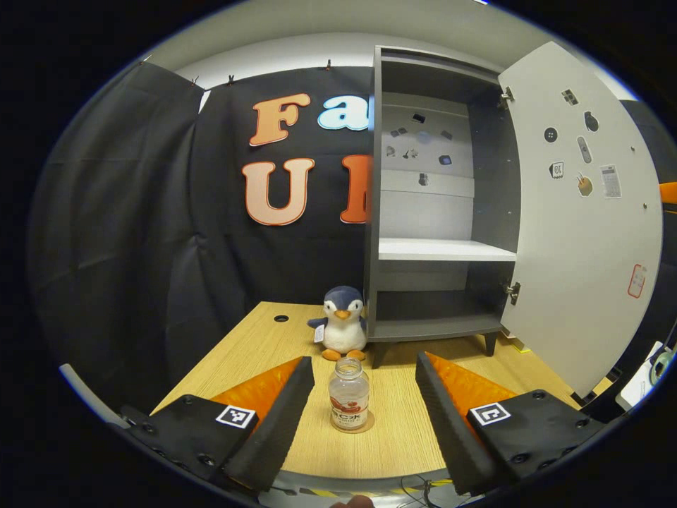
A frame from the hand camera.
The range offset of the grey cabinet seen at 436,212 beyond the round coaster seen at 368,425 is 391 mm.
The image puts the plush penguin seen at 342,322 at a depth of 579 mm.
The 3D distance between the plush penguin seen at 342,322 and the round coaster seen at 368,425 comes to 315 mm.
